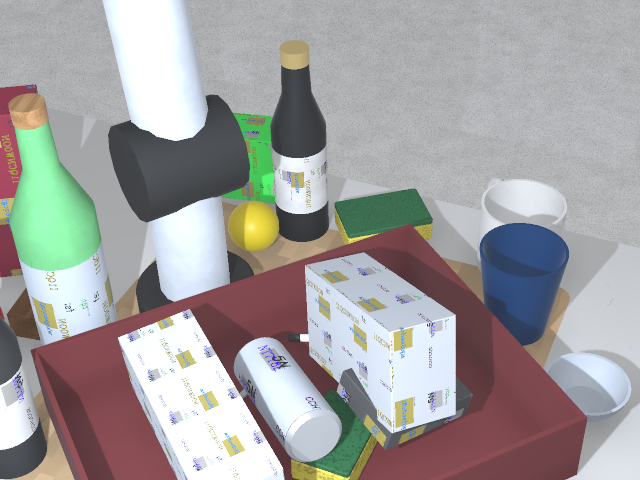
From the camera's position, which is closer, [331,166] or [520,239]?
[520,239]

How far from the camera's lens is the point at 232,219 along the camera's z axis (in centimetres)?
118.2

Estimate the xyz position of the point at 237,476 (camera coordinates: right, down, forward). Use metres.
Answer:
(-0.064, 0.184, 0.836)

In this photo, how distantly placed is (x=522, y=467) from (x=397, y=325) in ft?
0.529

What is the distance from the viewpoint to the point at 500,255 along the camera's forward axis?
108.6 cm

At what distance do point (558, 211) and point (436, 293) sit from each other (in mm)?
168

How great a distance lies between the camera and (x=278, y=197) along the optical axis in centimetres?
119.6

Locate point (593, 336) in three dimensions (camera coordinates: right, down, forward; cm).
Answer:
(27.6, 9.7, 108.8)

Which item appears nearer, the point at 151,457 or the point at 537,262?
the point at 151,457

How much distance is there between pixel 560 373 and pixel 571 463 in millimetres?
113

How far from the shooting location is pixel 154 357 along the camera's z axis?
93.3 centimetres

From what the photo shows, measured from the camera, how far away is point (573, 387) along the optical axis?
40.54 inches

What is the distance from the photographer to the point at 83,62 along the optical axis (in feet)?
10.433

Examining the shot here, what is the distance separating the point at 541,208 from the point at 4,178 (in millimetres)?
570

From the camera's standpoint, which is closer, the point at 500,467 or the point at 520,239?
the point at 500,467

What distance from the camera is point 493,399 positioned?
1022mm

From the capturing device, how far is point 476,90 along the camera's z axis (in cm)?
299.4
